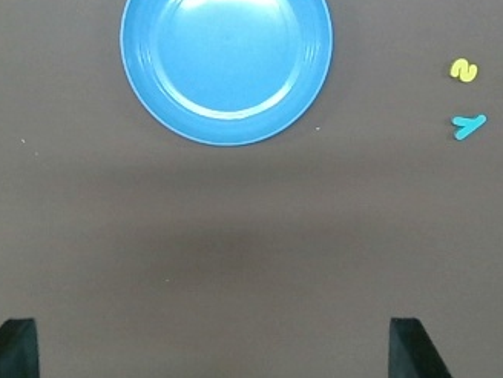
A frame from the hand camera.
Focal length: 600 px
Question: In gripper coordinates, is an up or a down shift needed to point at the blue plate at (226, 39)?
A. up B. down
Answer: A

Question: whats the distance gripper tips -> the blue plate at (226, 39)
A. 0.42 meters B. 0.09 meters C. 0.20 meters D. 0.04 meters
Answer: A

